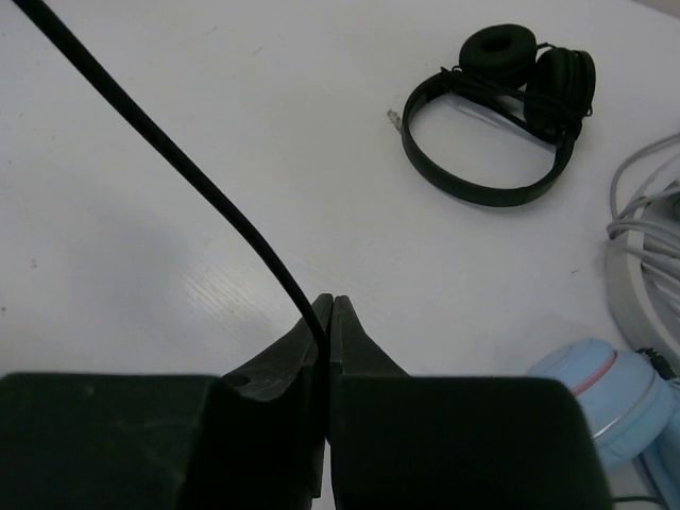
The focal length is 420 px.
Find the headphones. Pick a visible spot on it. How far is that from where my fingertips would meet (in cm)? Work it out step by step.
Where the fingertips would meet: pixel (332, 305), depth ~ 14.9 cm
Headphones: pixel (496, 61), depth ~ 36.1 cm
Forward = object depth - fingertip depth = 36.1 - 14.9 = 21.2 cm
Right of the fingertips ~ 13.4 cm
Down from the fingertips ~ -18.6 cm
Total distance = sqrt(forward**2 + right**2 + down**2) = sqrt(21.2**2 + 13.4**2 + (-18.6)**2) = 31.2 cm
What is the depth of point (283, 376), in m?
0.078
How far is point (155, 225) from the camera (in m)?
0.350
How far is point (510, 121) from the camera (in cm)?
39.3
